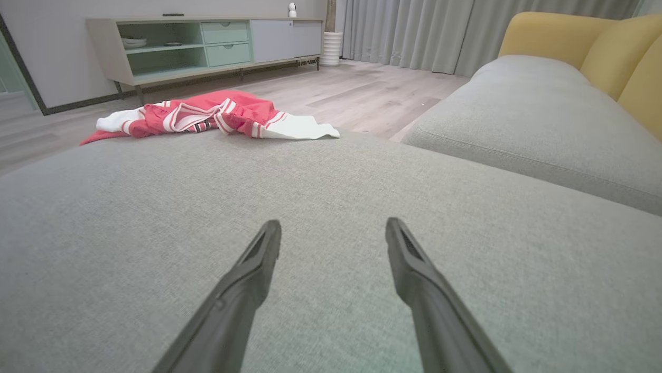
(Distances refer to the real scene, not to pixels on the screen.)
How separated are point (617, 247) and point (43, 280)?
478 millimetres

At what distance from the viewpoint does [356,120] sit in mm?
1673

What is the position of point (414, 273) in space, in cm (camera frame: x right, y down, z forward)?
(2.6, 2.7, 8.0)

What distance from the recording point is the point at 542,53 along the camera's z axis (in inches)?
84.63

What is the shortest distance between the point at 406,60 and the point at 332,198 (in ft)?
12.721

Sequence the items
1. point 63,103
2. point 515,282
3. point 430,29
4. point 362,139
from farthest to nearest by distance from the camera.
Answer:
point 430,29
point 63,103
point 362,139
point 515,282

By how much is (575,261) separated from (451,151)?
1.286 ft

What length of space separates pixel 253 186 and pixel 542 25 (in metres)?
2.844

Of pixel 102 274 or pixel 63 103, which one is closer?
pixel 102 274

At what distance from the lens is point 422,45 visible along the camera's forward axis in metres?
3.417

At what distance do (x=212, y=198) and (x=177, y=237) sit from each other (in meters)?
0.055

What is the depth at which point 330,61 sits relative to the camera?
11.042 ft

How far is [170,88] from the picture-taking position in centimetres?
211.3

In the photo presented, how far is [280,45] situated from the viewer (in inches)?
99.70

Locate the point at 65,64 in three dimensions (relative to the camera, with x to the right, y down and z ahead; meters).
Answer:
(-1.670, -0.774, 1.604)

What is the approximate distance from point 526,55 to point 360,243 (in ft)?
8.770

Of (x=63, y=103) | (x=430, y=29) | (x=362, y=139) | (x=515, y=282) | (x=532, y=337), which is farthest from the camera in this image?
(x=430, y=29)

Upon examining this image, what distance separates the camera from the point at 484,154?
0.532 metres

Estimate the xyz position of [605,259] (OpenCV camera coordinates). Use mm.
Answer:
(223, 59, 199)

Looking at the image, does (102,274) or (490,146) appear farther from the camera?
(490,146)

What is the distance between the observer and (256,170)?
0.304 meters

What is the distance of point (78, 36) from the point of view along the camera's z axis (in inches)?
63.76

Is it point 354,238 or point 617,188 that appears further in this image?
point 617,188
